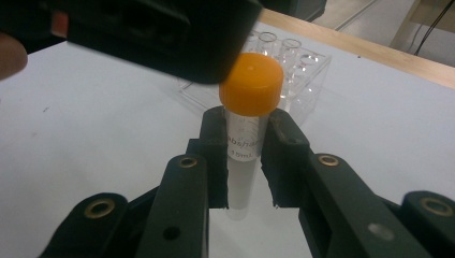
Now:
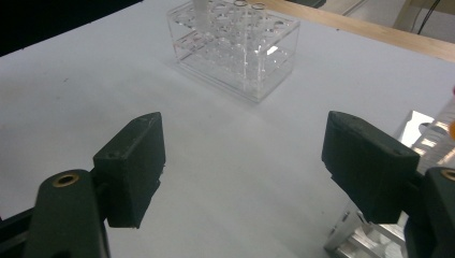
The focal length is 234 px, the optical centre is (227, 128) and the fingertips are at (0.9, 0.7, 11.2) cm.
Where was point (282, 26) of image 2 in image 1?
[310, 61]
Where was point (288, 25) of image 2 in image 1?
[316, 60]
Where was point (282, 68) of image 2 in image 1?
[308, 107]
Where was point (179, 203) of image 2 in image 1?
out of view
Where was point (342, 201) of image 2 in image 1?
out of view
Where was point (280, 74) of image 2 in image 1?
[304, 114]
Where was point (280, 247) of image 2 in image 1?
out of view
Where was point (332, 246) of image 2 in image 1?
out of view
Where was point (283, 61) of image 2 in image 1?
[309, 100]
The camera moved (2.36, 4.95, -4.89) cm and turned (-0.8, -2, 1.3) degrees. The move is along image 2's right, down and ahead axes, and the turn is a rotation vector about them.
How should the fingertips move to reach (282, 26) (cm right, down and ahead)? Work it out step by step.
Same point in image 1: (310, 61)
Lens distortion: small
Corrected for the turn = (310, 61) rotated by (0.8, 2, -1.3) degrees = (318, 55)
Parallax in x = 318 - 282 = 36 px
Pixels from centre = 318 - 227 = 91 px
Depth = (focal length × move right - pixels from centre × move ahead) / parallax = (234 × 2.36 - 91 × (-4.89)) / 36 = (552.24 - (-444.99)) / 36 = 997.23 / 36 = 27.7 cm
Right of the camera ≈ 6.6 cm
Down from the camera ≈ -12.2 cm
From the fingertips = (right, down, depth) - fingertips = (6.6, -12.2, 27.7) - (0.9, 0.7, 11.2) = (5.7, -12.9, 16.5) cm
Between the fingers? no
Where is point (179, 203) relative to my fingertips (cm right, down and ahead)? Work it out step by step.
Same point in image 1: out of view, so can't triangulate
Depth ≈ 21.2 cm
Right of the camera = (x - centre x) × depth / focal length = (179 - 227) × 21.2 / 234 = -4.3 cm
Down from the camera = (y - centre y) × depth / focal length = (203 - 128) × 21.2 / 234 = 6.8 cm
From the fingertips = (right, down, depth) - fingertips = (-4.3, 6.8, 21.2) - (0.9, 0.7, 11.2) = (-5.2, 6.1, 10.0) cm
Between the fingers? no
